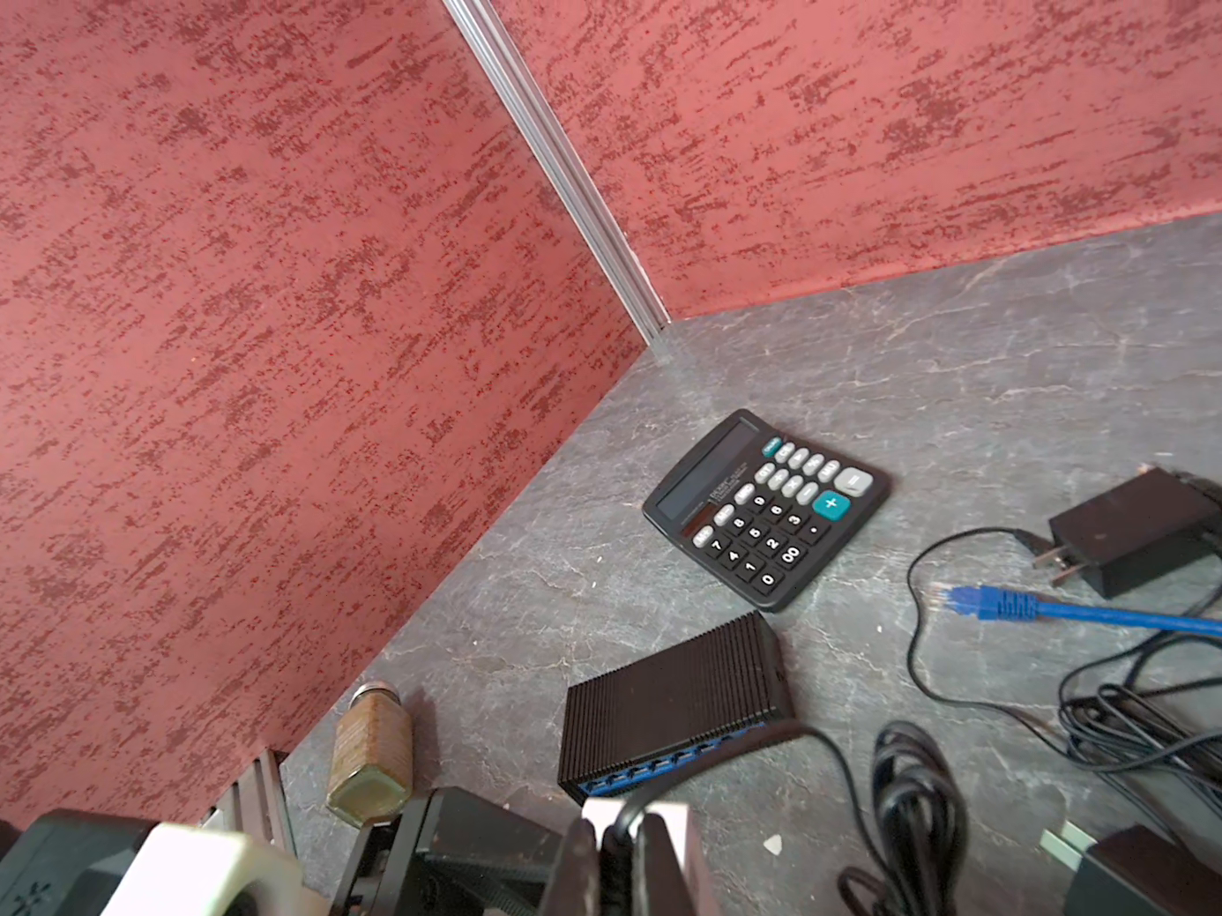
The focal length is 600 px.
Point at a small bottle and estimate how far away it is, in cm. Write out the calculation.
Pixel: (371, 773)
Endpoints: (334, 750), (411, 759)
Apparent size = sqrt((411 - 334)^2 + (759 - 750)^2) = 78 px
Real size: about 5.9 cm
Depth = focal length * real size / apparent size = 600 * 5.9 / 78 = 45.4 cm
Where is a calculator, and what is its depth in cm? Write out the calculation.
Pixel: (765, 501)
Endpoints: (707, 568), (812, 442)
Apparent size = sqrt((812 - 707)^2 + (568 - 442)^2) = 164 px
Real size: about 11.7 cm
Depth = focal length * real size / apparent size = 600 * 11.7 / 164 = 42.8 cm
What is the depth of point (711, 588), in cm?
42.9
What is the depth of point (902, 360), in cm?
47.9
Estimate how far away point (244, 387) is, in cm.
63.1
